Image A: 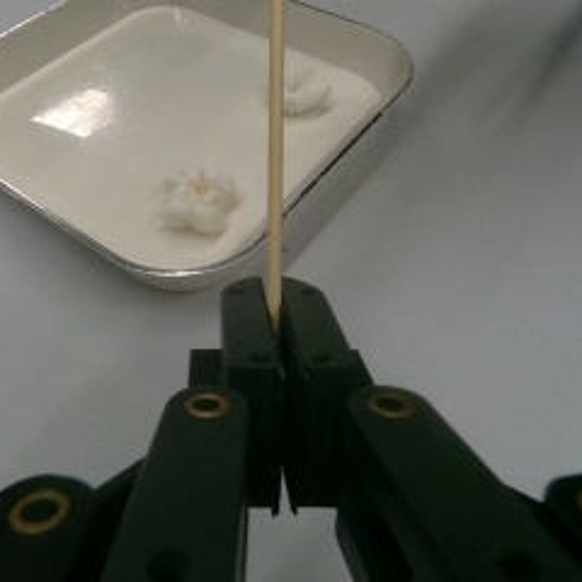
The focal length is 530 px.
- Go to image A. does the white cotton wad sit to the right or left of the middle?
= left
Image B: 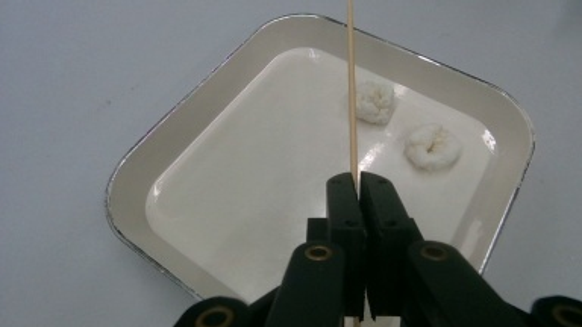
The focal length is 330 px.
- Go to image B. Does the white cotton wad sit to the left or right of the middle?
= right
